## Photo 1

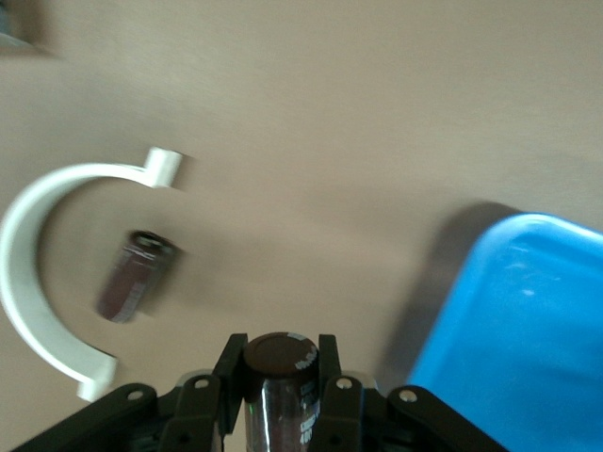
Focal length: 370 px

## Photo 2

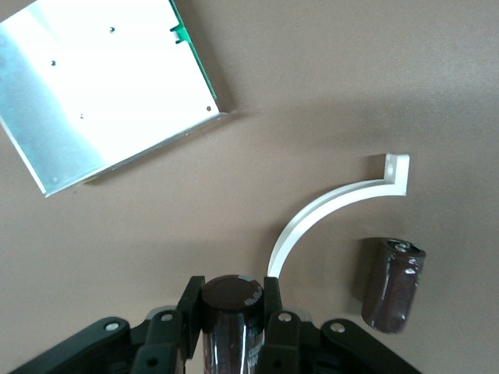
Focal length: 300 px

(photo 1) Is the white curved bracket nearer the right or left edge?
Left
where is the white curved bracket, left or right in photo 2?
Right
